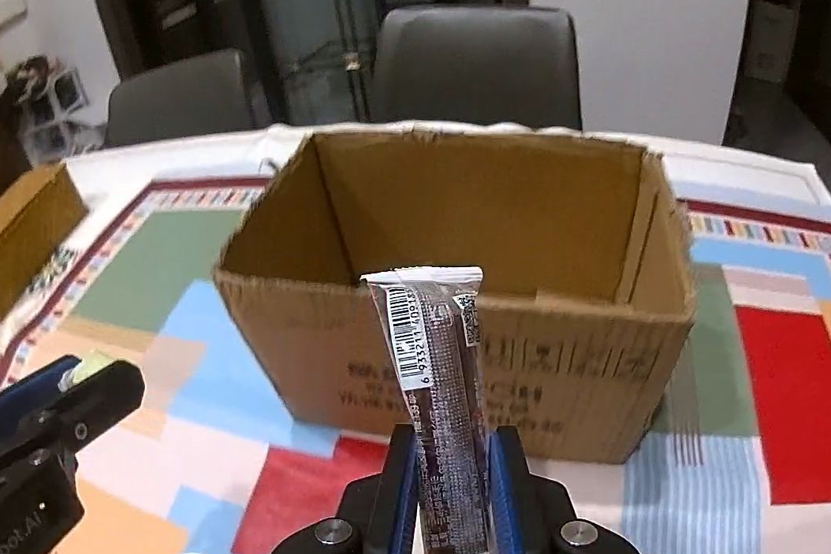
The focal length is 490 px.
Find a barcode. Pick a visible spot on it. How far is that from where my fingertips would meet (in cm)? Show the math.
Where the fingertips would meet: pixel (457, 442), depth ≈ 12.9 cm
Barcode: pixel (406, 336), depth ≈ 10.7 cm
Forward = object depth − fingertip depth = 10.7 − 12.9 = -2.2 cm
Right of the fingertips ≈ -1.2 cm
Down from the fingertips ≈ -3.0 cm
Distance = √(forward² + right² + down²) = √((-2.2)² + (-1.2)² + (-3.0)²) = 3.9 cm
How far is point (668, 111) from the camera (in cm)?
121.5
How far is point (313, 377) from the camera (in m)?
0.271
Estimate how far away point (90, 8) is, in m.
1.200
